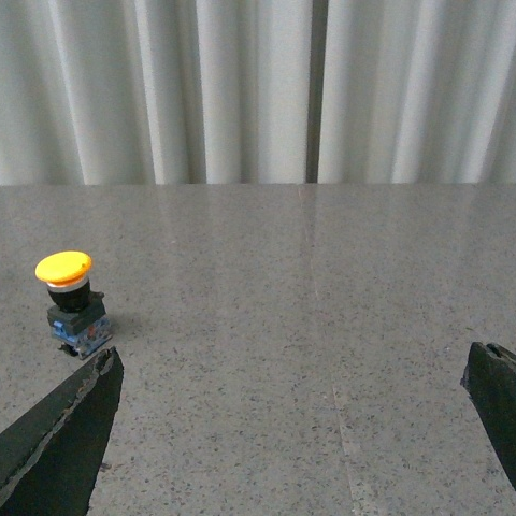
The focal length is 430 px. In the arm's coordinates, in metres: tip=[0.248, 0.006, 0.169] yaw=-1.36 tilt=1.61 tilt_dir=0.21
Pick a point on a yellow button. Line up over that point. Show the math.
Yellow button: pixel (66, 268)
Where the gripper would land: below the picture
Offset right in the picture ≈ -0.137 m
Offset up in the picture ≈ 0.184 m
Picture right, in the arm's axes = (cos(yaw), sin(yaw)) = (cos(-1.36), sin(-1.36)) = (0.209, -0.978)
Picture up, in the arm's axes = (-sin(yaw), cos(yaw)) = (0.978, 0.209)
Move = offset right * picture right + offset up * picture up = -0.137 * (0.209, -0.978) + 0.184 * (0.978, 0.209) = (0.151, 0.172) m
New position = tip + move = (0.248, 0.006) + (0.151, 0.172) = (0.399, 0.178) m
Length of the move = sqrt(0.151^2 + 0.172^2) = 0.229 m
Lined up to begin with (within 0.02 m)? 0.229 >= 0.02, so no
